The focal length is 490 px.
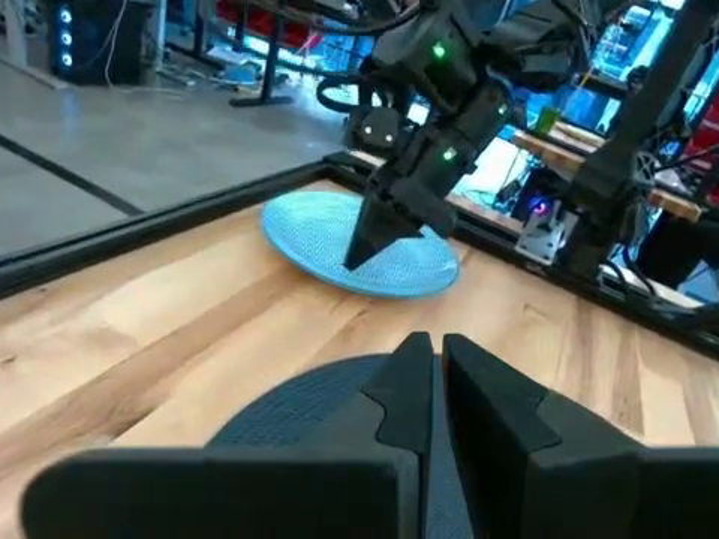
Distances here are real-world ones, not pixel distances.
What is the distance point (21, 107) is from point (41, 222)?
1222 millimetres

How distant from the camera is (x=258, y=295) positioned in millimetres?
416

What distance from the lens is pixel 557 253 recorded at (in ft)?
1.989

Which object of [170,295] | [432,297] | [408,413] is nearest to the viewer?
[408,413]

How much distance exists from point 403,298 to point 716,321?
380 mm

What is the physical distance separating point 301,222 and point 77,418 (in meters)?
0.306

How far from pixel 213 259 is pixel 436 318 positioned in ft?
0.692

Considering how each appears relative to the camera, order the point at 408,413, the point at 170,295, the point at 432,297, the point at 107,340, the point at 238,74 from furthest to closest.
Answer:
the point at 238,74, the point at 432,297, the point at 170,295, the point at 107,340, the point at 408,413

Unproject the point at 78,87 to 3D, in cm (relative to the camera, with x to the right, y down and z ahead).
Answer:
(-172.7, -112.5, 313.5)

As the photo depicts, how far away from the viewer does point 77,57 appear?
3.087 metres

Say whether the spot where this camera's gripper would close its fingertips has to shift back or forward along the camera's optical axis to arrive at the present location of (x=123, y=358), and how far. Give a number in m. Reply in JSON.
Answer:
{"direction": "forward", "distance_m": 0.214}

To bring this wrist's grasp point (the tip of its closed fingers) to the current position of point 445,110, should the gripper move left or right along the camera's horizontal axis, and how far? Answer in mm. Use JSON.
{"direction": "right", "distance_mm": 51}

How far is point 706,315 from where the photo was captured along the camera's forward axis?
1.759 feet

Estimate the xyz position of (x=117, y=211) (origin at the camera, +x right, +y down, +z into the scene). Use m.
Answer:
(-0.972, -0.233, 2.038)

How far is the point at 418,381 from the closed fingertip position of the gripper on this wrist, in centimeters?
3.1

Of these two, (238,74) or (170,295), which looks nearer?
(170,295)

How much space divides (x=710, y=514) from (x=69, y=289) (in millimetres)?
407

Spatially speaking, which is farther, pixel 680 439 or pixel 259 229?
pixel 259 229

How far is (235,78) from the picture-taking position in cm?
387.4

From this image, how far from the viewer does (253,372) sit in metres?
0.339

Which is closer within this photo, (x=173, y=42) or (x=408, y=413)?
(x=408, y=413)

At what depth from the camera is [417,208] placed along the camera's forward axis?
395mm

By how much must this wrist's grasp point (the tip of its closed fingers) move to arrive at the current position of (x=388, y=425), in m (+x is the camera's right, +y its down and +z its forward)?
(-0.015, 0.001, -0.044)

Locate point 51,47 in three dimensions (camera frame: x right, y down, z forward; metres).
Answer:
(-1.807, -1.312, 3.005)

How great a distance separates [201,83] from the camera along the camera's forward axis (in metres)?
3.852

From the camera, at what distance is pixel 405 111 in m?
0.397

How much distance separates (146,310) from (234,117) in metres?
3.302
